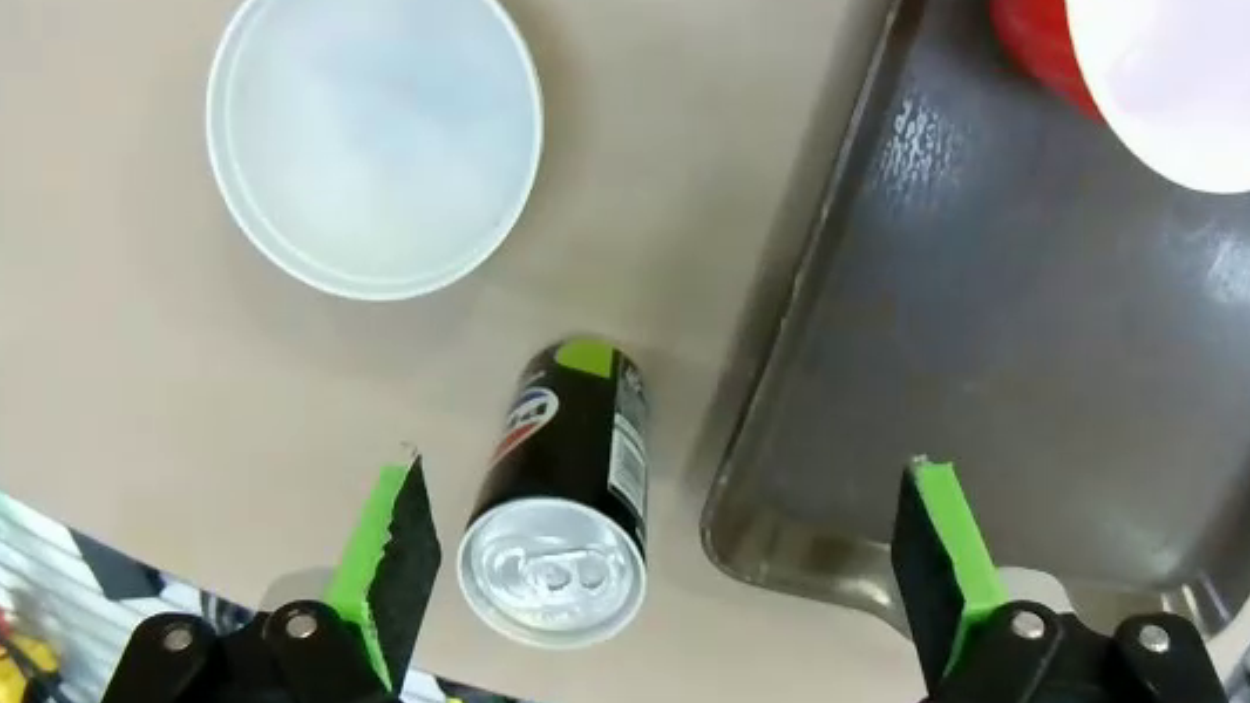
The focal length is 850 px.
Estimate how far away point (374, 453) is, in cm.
33.8
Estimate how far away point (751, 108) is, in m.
0.296
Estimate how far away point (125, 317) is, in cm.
32.6
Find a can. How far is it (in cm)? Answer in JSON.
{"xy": [559, 497], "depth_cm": 21.3}
